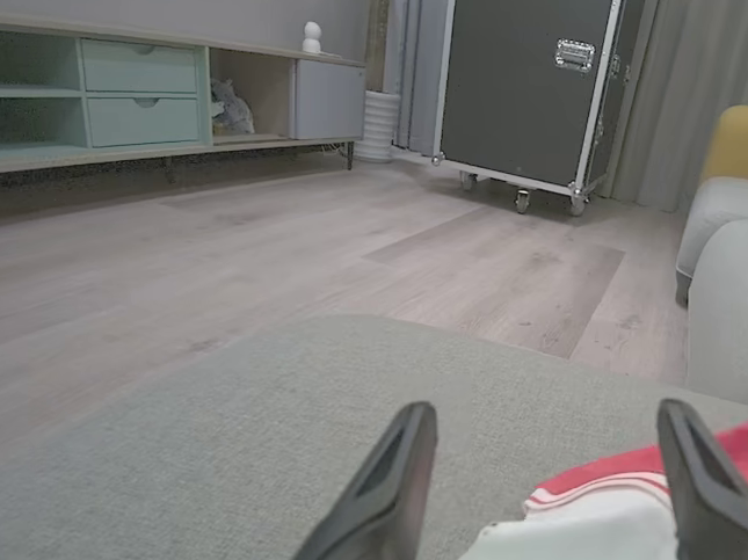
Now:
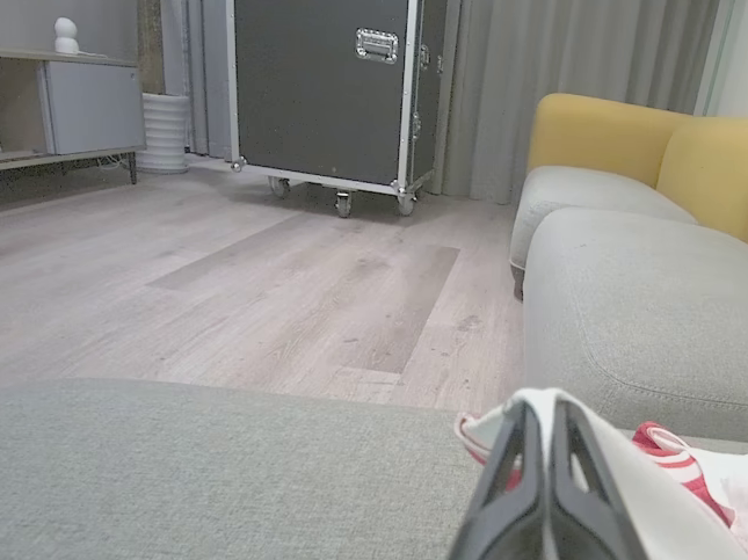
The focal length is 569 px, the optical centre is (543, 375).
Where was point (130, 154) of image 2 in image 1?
[349, 143]
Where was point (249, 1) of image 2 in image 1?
[467, 12]
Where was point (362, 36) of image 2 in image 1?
[562, 46]
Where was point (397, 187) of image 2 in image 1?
[573, 188]
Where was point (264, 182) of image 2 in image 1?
[455, 176]
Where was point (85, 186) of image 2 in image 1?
[311, 167]
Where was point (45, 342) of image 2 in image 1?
[286, 294]
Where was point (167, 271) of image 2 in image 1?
[376, 247]
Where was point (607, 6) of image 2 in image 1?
out of view
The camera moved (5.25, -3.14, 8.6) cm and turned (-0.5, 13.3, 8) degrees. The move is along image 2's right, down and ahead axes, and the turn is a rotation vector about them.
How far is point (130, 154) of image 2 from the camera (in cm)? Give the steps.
Match in image 1: (349, 143)
Lens distortion: too large to triangulate
Depth by eye ~ 233.1 cm
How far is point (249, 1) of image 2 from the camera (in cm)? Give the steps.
Match in image 1: (467, 12)
Lens distortion: too large to triangulate
Depth by eye ~ 206.2 cm
